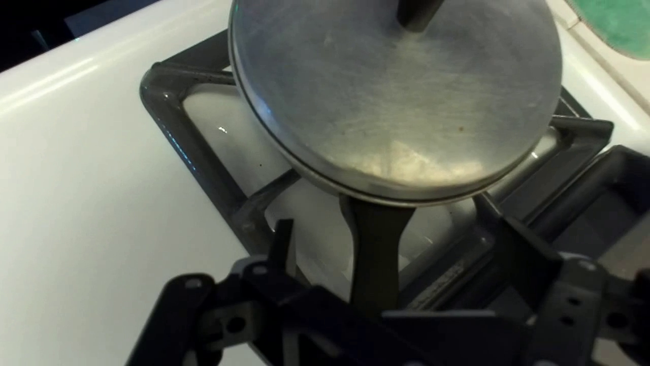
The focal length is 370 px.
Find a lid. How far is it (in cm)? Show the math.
Position in the image: (407, 112)
Opposite edges: (249, 102), (556, 102)
Span in pixels = 556 - 249 = 307 px
True span ≈ 13.8 cm
Distance from the camera = focal length × true span / span in pixels = 370 × 13.8 / 307 = 16.6 cm
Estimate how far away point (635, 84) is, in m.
0.30
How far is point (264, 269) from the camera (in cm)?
11.4
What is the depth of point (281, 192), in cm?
22.0
